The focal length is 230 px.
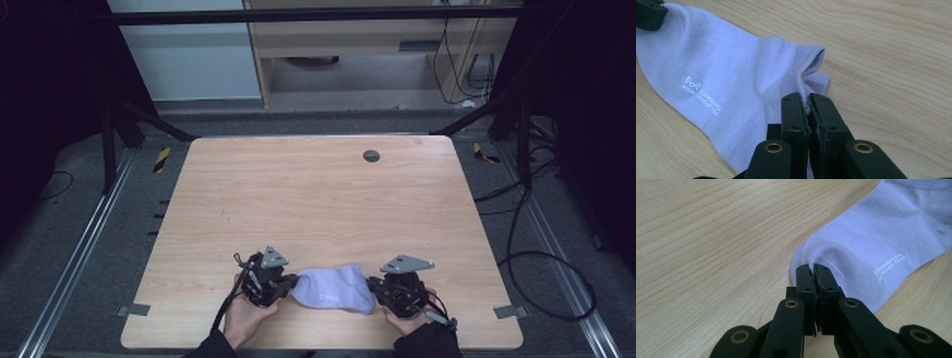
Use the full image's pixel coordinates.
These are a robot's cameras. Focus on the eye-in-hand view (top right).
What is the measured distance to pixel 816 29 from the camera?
199 mm

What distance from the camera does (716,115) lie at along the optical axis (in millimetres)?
161

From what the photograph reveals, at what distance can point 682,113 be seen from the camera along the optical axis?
0.547 ft

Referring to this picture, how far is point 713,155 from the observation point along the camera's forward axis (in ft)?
0.495

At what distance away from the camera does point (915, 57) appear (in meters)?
0.177

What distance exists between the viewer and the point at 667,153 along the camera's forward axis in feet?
0.507

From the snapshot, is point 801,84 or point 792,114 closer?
point 792,114

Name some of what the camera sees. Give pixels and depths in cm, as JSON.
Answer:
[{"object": "sock", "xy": [721, 92], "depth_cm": 16.7}]

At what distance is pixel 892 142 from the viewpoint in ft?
0.482

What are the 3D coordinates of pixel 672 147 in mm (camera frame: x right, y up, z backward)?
(-87, -42, -156)

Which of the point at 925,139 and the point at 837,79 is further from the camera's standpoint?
the point at 837,79

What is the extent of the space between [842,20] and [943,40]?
80 millimetres

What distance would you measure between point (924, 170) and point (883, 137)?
3.0cm

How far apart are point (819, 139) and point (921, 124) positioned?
0.340ft

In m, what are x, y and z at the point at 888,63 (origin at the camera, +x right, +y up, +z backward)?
(0.072, 0.020, -0.176)

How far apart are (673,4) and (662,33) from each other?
2.5 cm

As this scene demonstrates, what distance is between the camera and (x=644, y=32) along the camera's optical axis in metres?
0.184

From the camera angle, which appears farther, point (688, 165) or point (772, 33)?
point (772, 33)
